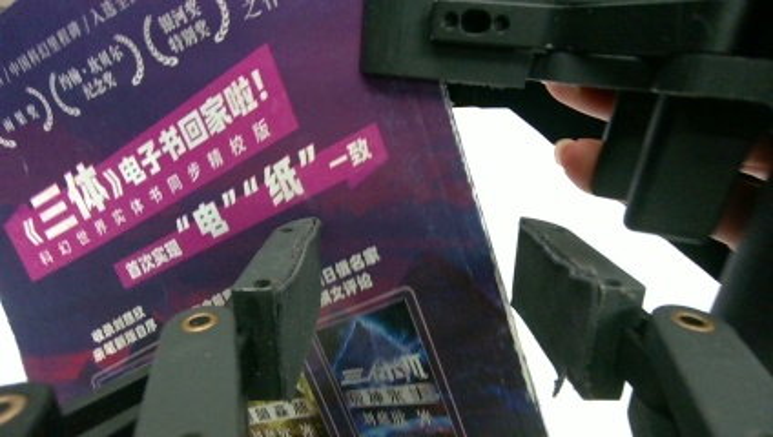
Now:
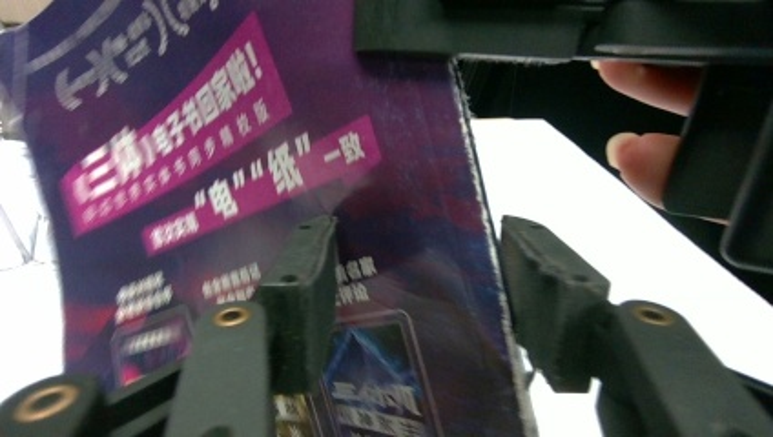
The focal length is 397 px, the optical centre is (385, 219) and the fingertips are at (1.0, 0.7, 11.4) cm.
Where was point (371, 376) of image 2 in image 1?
[378, 355]
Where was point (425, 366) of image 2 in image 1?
[430, 331]
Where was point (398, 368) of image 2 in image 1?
[405, 340]
